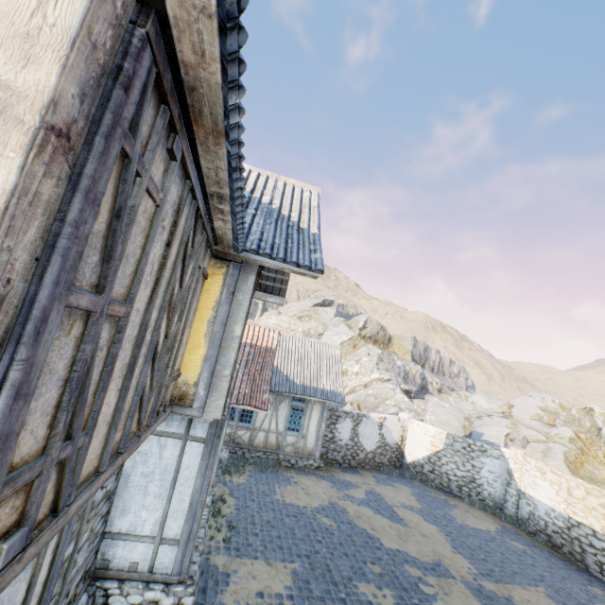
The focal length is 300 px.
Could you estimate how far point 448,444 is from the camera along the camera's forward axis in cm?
1695

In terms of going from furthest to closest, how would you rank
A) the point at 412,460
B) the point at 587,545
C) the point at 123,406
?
the point at 412,460 > the point at 587,545 > the point at 123,406

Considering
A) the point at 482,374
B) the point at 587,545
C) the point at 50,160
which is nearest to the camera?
the point at 50,160

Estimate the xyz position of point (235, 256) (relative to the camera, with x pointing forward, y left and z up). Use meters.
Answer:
(5.56, 1.23, 0.84)

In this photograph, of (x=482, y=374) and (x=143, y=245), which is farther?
(x=482, y=374)

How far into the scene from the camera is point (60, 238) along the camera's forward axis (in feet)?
4.41

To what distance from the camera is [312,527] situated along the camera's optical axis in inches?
396

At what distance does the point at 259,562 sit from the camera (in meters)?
7.86

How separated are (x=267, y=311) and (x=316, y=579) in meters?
45.1

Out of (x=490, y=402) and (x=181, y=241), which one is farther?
(x=490, y=402)

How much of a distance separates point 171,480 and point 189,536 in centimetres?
105

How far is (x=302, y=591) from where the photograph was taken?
23.7ft

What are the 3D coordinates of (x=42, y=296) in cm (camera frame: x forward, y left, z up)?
(130, 112, 3)

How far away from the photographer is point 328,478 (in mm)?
14422

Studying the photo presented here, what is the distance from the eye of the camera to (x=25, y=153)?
113cm

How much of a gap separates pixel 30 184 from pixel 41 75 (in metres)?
0.43

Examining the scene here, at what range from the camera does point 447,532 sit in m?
11.7

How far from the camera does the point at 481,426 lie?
18.6 m

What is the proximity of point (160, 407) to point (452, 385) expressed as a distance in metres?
38.6

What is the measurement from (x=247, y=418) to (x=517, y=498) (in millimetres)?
13331

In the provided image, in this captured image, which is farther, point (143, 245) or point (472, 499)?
point (472, 499)

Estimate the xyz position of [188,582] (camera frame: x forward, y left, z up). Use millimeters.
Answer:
(5520, 2078, -5114)

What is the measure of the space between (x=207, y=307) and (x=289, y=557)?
7571mm
